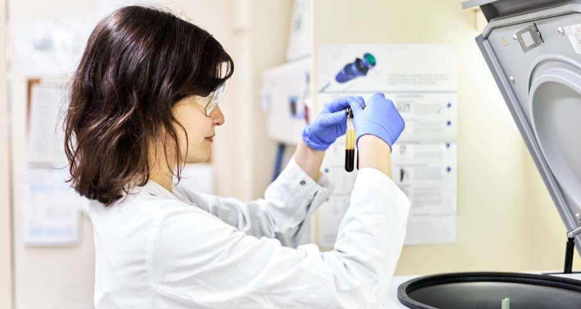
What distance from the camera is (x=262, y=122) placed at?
8.30 ft

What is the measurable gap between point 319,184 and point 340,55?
36 cm

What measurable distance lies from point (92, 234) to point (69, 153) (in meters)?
1.97

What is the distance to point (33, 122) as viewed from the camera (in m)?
2.79

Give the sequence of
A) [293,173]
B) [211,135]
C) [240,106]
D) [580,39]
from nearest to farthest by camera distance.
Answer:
[580,39], [211,135], [293,173], [240,106]

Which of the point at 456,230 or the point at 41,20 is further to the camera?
the point at 41,20

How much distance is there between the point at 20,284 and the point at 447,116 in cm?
265

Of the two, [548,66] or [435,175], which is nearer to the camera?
[548,66]

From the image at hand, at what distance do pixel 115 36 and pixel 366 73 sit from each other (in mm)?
676

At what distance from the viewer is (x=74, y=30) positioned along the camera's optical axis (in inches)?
110

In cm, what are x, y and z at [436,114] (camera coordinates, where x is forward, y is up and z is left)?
(142, 11, -42)

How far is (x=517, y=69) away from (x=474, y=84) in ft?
0.77

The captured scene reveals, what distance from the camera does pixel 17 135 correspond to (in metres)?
2.82

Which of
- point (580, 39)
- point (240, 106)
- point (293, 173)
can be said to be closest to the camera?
point (580, 39)

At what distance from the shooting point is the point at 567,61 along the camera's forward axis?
102cm

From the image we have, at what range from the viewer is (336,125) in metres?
1.32

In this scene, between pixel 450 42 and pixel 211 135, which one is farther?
pixel 450 42

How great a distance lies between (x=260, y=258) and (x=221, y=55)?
18.0 inches

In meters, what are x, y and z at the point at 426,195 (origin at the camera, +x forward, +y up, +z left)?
(1.44, -0.12, -0.39)

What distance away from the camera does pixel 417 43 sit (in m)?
1.42

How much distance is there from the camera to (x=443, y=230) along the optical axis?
4.80 feet

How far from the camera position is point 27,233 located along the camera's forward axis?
9.41 feet

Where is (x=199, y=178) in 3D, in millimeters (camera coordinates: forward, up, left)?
(2982, -144, 542)
